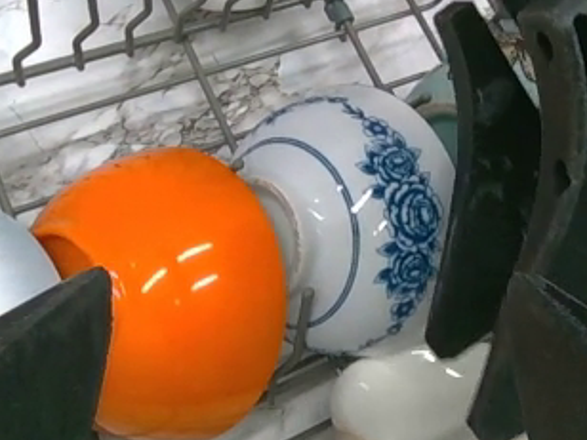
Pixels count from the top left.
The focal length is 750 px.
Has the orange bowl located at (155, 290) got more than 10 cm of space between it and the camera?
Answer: Yes.
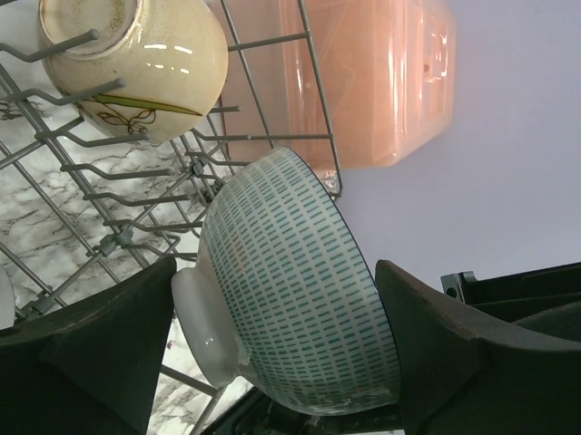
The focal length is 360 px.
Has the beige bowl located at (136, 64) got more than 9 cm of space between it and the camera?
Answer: Yes.
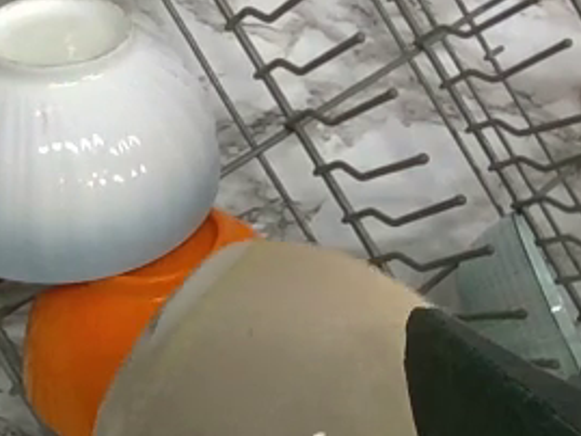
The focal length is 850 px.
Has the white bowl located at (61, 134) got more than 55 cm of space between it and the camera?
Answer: No.
